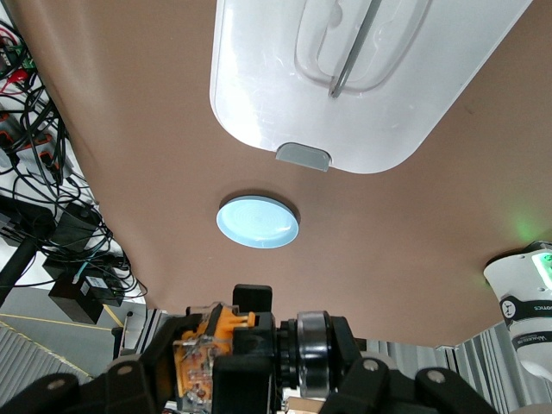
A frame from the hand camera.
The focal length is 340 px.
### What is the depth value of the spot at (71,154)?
679 mm

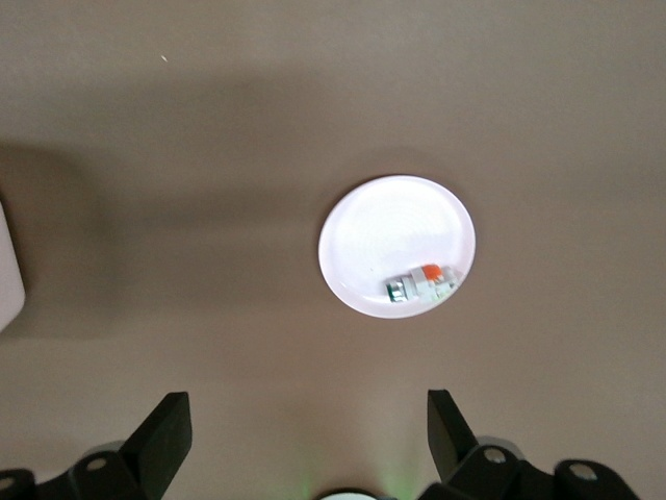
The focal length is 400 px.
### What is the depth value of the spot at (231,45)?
397 mm

